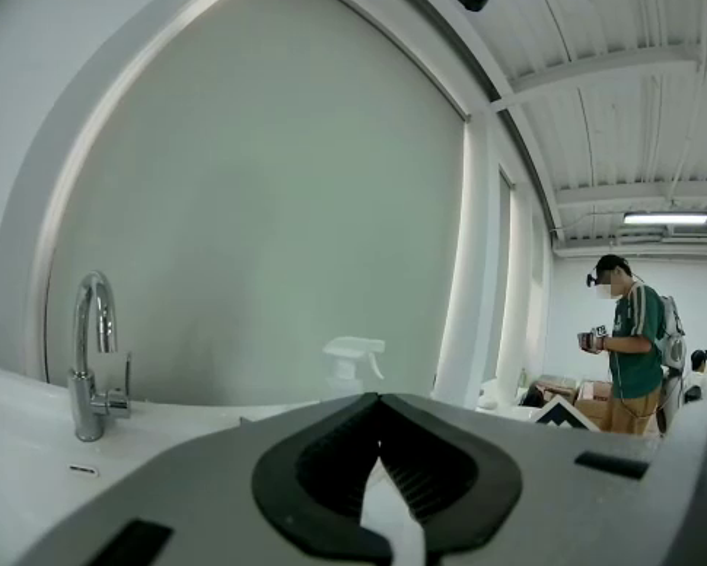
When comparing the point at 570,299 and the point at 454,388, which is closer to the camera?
the point at 454,388

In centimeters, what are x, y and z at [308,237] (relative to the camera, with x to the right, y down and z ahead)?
(-14.4, -14.6, 69.4)

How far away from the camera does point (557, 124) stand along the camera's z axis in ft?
4.084

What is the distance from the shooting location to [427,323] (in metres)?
1.080

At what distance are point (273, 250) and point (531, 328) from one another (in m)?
2.848

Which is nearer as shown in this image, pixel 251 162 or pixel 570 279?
pixel 251 162

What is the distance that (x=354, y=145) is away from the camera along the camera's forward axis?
0.780 meters

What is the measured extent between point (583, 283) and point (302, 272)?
4262 millimetres

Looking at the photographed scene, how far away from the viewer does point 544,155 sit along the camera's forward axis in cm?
163.9

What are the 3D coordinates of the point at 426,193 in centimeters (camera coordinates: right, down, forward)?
(36.3, -46.2, 104.0)

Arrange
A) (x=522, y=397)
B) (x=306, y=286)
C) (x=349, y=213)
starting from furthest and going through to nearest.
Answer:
(x=522, y=397) > (x=349, y=213) > (x=306, y=286)

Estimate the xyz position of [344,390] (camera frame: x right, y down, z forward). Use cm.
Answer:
(-1.5, 15.5, 30.1)

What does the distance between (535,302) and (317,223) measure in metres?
2.735

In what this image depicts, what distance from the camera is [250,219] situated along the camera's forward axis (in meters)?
0.585

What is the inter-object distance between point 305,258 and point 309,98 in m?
0.576

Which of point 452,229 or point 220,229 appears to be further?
point 452,229

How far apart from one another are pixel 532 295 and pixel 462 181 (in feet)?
6.239

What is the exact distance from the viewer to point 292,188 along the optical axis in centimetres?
65.3

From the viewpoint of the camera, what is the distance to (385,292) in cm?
89.9

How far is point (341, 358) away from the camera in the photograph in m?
0.314

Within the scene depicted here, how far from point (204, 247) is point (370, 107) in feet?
2.804

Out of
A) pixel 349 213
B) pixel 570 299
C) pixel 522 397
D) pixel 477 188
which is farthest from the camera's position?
pixel 570 299

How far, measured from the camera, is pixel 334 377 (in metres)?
0.310
